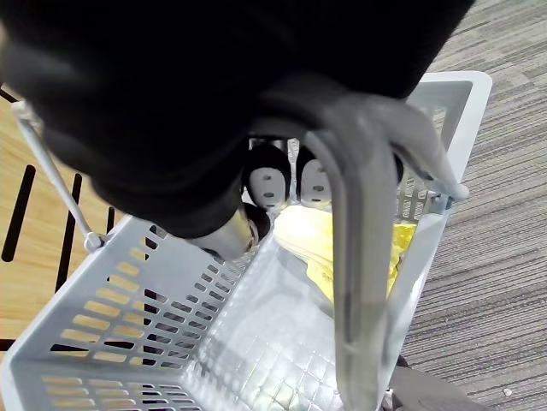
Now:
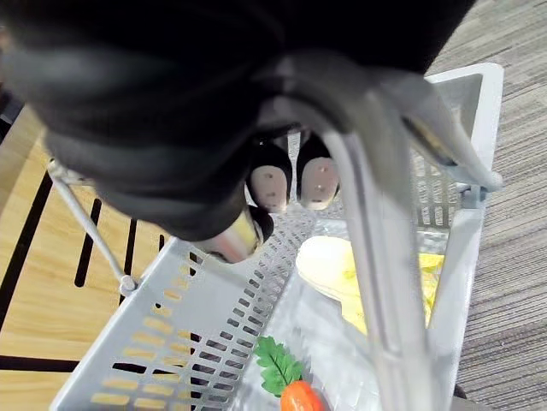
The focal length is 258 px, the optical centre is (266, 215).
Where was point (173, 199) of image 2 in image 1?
on the gripper
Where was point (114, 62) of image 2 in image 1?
on the gripper
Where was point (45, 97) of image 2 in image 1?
on the gripper
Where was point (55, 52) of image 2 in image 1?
on the gripper
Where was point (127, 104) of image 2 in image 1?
on the gripper
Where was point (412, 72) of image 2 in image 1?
on the gripper
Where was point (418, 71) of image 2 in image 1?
on the gripper
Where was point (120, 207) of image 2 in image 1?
on the gripper
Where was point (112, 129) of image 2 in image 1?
on the gripper
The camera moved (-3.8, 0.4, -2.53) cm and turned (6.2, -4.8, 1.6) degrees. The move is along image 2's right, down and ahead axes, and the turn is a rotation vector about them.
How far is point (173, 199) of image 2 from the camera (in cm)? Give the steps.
Match in image 1: it moves with the camera, so can't triangulate
Estimated depth ~ 6.5 cm
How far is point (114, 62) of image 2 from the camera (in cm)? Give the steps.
Match in image 1: it moves with the camera, so can't triangulate
Estimated depth ~ 4.1 cm
